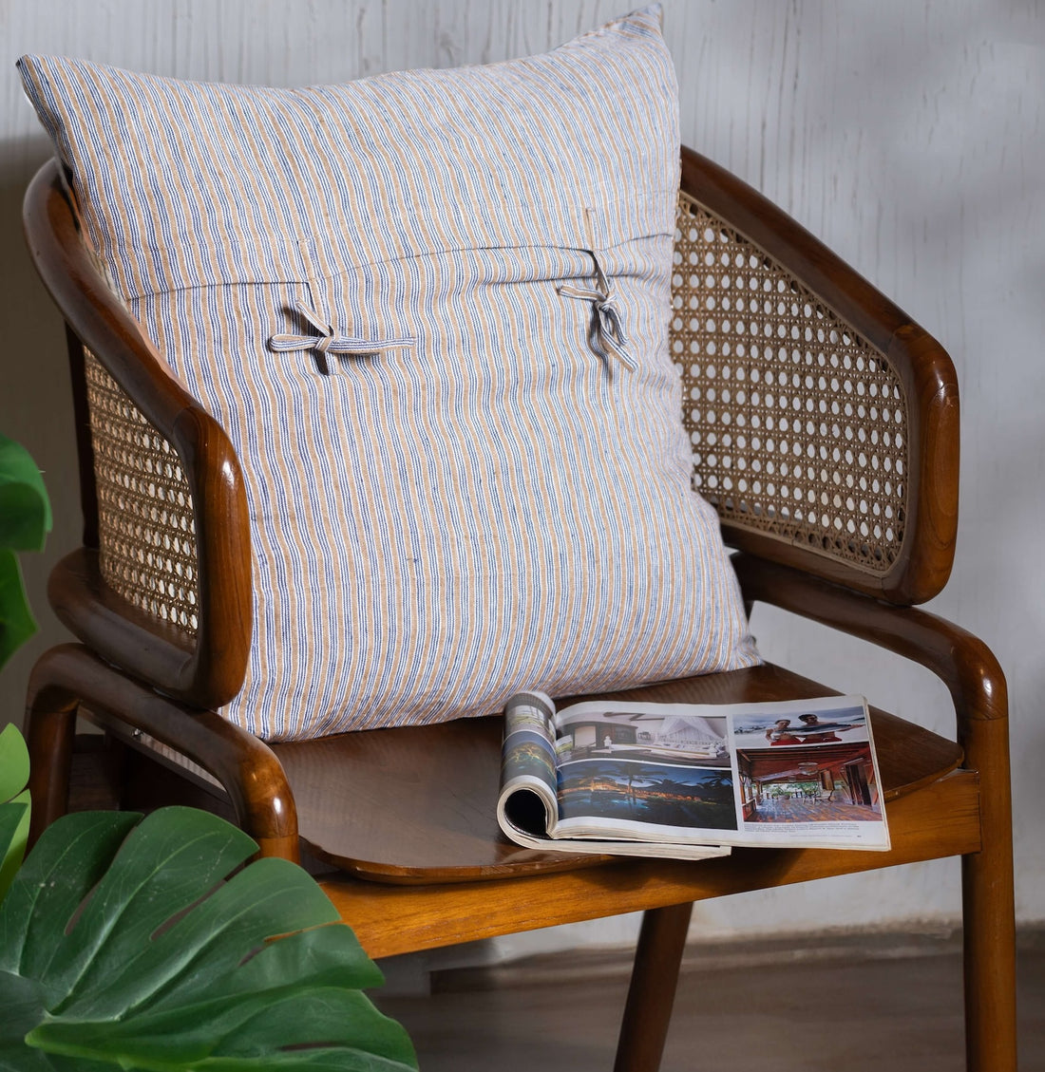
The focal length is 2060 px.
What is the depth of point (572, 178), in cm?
160.7
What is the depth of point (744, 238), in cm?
169.8
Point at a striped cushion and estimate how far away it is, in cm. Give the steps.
Pixel: (423, 367)
Opposite edges: (278, 89), (595, 684)
Apparent span = sqrt((595 - 278)**2 + (684 - 89)**2) = 674 px
Real span ~ 50.3 cm
Distance from the camera = focal length * real span / apparent span = 2060 * 50.3 / 674 = 153.7 cm
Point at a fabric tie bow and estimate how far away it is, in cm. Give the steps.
Pixel: (331, 340)
Opposite edges: (274, 334), (412, 347)
Apparent span = sqrt((412 - 274)**2 + (347 - 334)**2) = 139 px
Real span ~ 10.1 cm
Distance from the camera = focal length * real span / apparent span = 2060 * 10.1 / 139 = 149.7 cm
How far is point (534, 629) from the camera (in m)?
1.536
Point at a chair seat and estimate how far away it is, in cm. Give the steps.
Pixel: (461, 781)
Opposite edges: (299, 814), (954, 744)
Apparent span = sqrt((954 - 299)**2 + (814 - 744)**2) = 659 px
Real span ~ 45.4 cm
Distance from the camera = focal length * real span / apparent span = 2060 * 45.4 / 659 = 141.9 cm
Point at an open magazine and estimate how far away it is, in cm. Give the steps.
Pixel: (690, 776)
Opposite edges: (503, 776), (880, 780)
Apparent span = sqrt((880 - 503)**2 + (780 - 776)**2) = 377 px
Real span ~ 25.5 cm
Distance from the camera = focal length * real span / apparent span = 2060 * 25.5 / 377 = 139.3 cm
